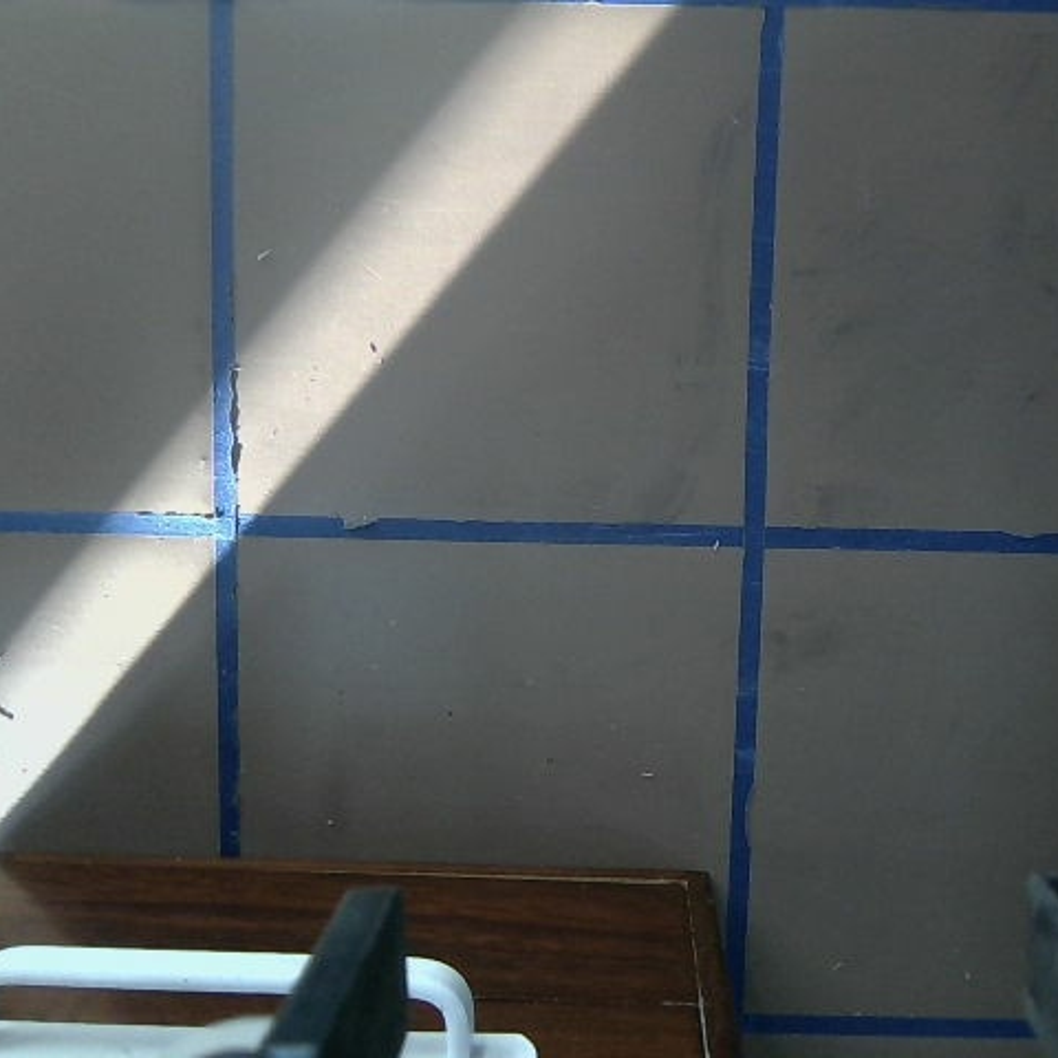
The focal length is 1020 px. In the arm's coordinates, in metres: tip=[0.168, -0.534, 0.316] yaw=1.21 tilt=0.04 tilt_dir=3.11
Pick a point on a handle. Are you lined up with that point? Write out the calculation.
Handle: pixel (47, 968)
Spot straight below the gripper: (671, 619)
Gap right in the picture: about -0.204 m
Gap up in the picture: about -0.086 m
Picture right, in the arm's axes = (cos(yaw), sin(yaw)) = (cos(1.21), sin(1.21)) = (0.353, 0.936)
Picture up, in the arm's axes = (-sin(yaw), cos(yaw)) = (-0.936, 0.353)
Move = gap right * picture right + gap up * picture up = -0.204 * (0.353, 0.936) + (-0.086) * (-0.936, 0.353) = (0.008, -0.221) m
Goal = tip + move = (0.168, -0.534) + (0.008, -0.221) = (0.176, -0.755) m
Distance to move = sqrt(0.008^2 + (-0.221)^2) = 0.221 m
Lined up (within 0.02 m)? 0.221 >= 0.02, so no
